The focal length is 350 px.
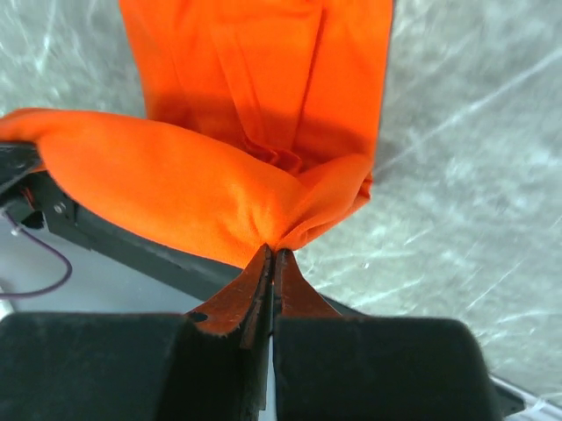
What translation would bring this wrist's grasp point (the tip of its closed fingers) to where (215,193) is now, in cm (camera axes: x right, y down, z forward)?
(-3.0, -2.6, 1.8)

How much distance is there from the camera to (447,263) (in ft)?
1.081

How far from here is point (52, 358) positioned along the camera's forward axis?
0.031 m

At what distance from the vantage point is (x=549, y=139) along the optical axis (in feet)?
0.782

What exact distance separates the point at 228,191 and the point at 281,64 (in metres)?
0.130

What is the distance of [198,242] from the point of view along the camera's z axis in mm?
168

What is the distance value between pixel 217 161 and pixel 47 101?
280mm

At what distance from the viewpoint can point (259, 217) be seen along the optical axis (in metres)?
0.150

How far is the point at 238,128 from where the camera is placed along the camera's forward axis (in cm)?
28.6

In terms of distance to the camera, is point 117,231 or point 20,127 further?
point 117,231

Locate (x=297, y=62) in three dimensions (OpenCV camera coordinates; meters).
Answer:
(0.007, -0.104, 0.244)

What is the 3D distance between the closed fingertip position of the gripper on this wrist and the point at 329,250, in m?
0.220

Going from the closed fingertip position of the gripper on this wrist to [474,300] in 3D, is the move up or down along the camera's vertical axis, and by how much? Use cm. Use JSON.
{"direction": "down", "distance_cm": 7.5}

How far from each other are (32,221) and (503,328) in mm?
608

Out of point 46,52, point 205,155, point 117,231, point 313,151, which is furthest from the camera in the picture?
point 117,231

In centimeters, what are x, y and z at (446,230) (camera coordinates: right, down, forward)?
(14.2, 1.9, 30.7)

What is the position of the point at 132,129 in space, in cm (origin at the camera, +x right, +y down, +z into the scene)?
(-9.0, -4.6, 19.9)

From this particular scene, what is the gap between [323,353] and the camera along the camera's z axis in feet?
0.103

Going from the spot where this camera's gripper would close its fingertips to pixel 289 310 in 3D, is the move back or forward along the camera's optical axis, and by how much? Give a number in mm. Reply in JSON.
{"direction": "back", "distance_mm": 71}

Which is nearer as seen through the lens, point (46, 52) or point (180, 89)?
point (180, 89)

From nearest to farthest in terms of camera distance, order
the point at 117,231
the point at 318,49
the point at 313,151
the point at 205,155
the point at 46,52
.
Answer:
the point at 205,155
the point at 318,49
the point at 313,151
the point at 46,52
the point at 117,231

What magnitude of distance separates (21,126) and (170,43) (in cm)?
12.3

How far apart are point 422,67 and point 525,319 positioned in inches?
11.01

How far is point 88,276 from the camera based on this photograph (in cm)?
53.8

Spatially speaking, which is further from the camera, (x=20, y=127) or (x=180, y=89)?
(x=180, y=89)

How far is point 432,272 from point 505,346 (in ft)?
0.450

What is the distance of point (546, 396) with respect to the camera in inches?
16.14
